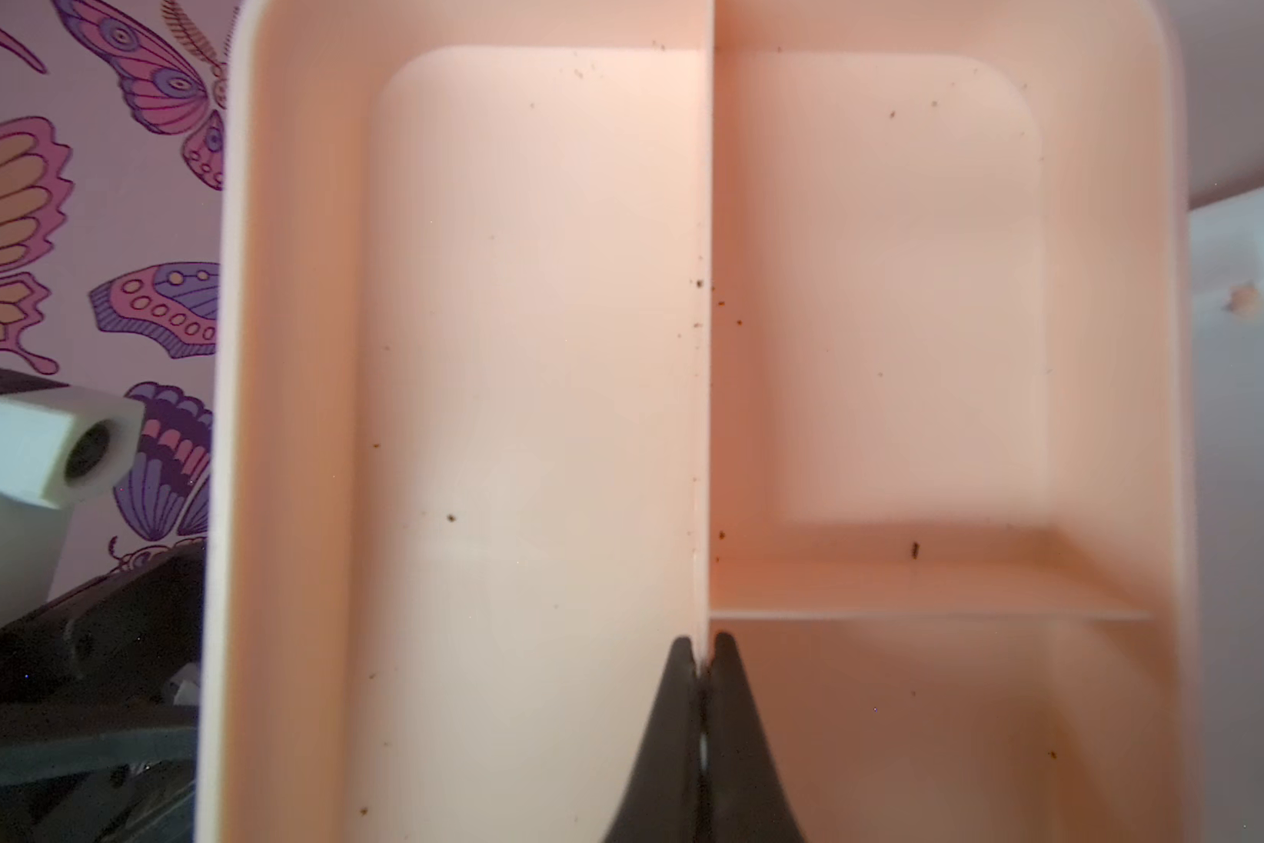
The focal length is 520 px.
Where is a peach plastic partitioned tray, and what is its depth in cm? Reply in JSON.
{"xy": [705, 290], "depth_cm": 10.2}
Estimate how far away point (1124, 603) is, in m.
0.095
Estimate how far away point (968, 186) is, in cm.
10.5
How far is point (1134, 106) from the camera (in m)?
0.089
